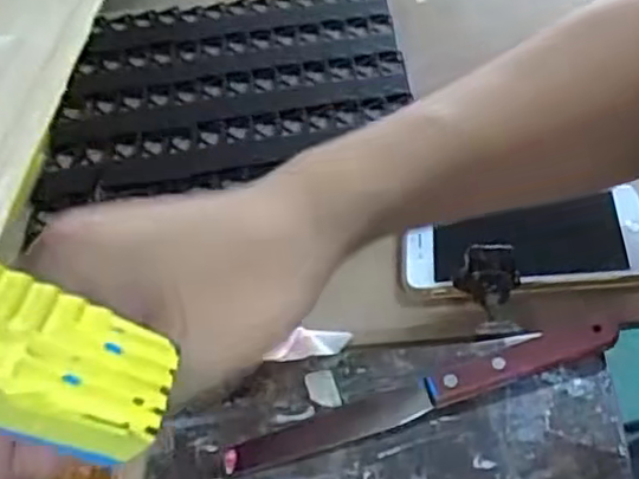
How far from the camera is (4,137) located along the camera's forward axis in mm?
156

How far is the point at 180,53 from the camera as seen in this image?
0.662 metres

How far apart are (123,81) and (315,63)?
0.485 ft

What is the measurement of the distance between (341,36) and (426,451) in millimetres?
402

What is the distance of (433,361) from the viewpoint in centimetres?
36.6

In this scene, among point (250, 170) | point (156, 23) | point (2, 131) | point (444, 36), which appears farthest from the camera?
point (156, 23)

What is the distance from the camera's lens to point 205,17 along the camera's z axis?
693 mm

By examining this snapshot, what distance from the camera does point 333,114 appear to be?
1.926ft

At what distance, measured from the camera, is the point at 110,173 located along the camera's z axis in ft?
1.902

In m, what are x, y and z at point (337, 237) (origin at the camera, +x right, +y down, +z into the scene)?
(0.008, -0.001, 0.306)

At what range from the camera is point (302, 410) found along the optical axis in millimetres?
361

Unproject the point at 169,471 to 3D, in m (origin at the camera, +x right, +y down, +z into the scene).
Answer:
(-0.060, 0.097, 0.353)

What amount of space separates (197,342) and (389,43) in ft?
1.333

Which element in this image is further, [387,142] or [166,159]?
[166,159]

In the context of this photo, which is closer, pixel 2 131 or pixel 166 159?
pixel 2 131

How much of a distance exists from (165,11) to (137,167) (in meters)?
0.194

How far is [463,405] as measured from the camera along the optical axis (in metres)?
0.348

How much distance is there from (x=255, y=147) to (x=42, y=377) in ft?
1.511

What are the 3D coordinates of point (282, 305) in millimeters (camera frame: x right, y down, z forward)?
(-12, 24, 296)

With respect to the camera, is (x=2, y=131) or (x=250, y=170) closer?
(x=2, y=131)

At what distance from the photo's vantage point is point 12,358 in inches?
4.84

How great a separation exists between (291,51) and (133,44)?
0.135 m

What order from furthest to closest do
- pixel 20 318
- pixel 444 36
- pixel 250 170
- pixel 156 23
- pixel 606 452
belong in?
pixel 156 23, pixel 444 36, pixel 250 170, pixel 606 452, pixel 20 318
